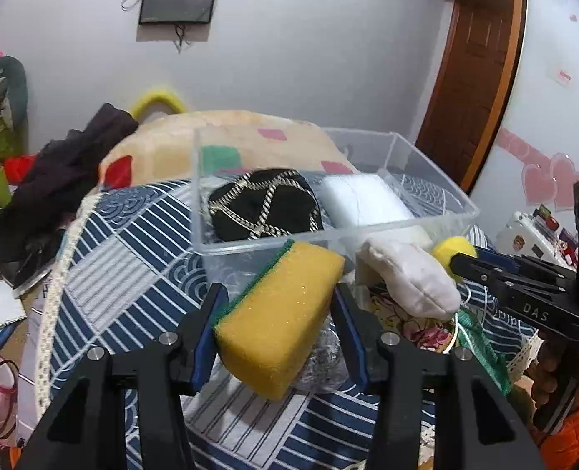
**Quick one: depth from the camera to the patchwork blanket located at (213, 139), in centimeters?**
24.3 cm or so.

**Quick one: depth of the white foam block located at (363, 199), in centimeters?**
25.2 cm or so.

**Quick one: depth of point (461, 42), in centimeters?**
131.9 cm or so.

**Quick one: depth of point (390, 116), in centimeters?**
191.4 cm or so.

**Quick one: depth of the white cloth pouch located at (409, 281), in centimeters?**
12.9 cm or so.

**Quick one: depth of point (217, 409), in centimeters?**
12.8 cm or so.

